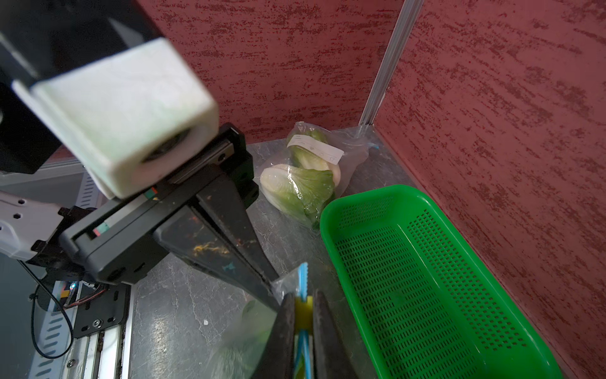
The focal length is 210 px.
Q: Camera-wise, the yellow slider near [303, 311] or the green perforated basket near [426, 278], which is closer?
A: yellow slider
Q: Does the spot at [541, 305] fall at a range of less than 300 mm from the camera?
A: No
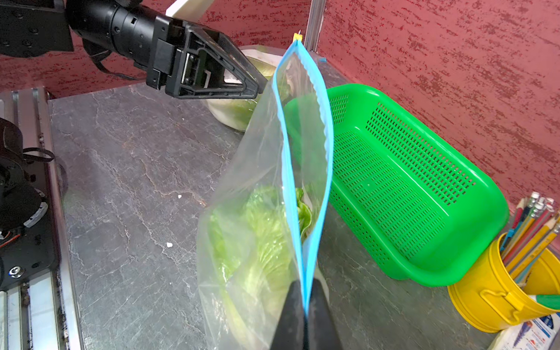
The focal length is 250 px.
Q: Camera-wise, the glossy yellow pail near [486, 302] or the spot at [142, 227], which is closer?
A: glossy yellow pail near [486, 302]
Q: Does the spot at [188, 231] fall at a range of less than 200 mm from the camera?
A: No
